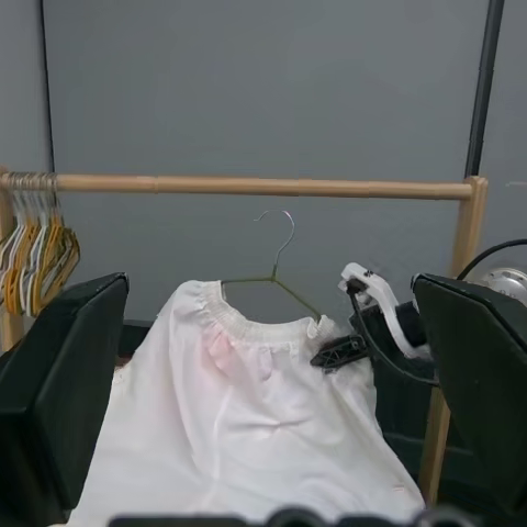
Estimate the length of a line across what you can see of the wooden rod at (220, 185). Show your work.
True span ≈ 59.9 cm
Edge pixels: (57, 182), (471, 191)
Span in the image = √((471 − 57)² + (191 − 182)²) = 414 px
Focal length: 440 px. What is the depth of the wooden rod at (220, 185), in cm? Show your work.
Distance from the camera = focal length × true span / span in the image = 440 × 59.9 / 414 = 63.7 cm
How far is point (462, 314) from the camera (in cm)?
8.4
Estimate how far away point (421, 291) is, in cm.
10.4
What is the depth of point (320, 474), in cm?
45.4
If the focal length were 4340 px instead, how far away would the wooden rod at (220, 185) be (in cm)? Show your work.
Distance from the camera = focal length × true span / span in the image = 4340 × 59.9 / 414 = 627.9 cm
